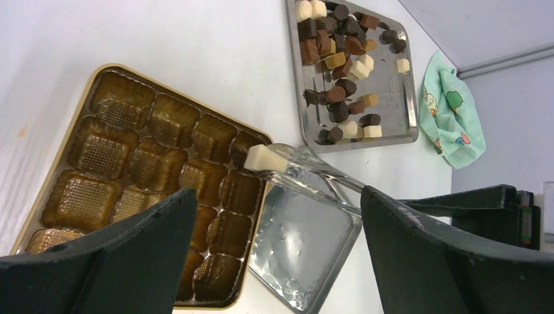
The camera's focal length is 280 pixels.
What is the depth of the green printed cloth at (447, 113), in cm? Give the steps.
Real size ≈ 22.4 cm
Edges: (424, 76), (476, 157)
Apparent size = √((476 - 424)² + (157 - 76)²) = 96 px
Distance = focal length × real size / apparent size = 280 × 22.4 / 96 = 65.3 cm
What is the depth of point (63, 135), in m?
0.241
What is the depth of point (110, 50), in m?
0.269
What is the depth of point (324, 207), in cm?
42.9
